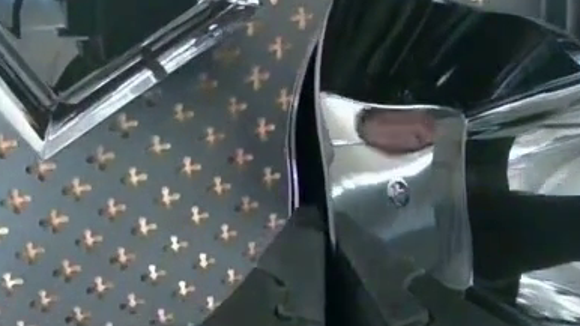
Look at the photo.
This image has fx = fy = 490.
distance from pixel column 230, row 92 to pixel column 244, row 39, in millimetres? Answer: ~16 millimetres
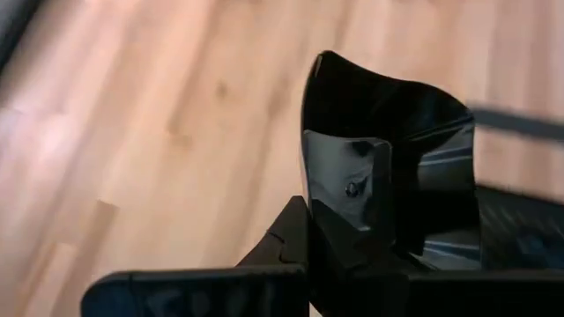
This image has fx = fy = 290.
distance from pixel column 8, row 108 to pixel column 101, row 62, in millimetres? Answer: ~124 millimetres
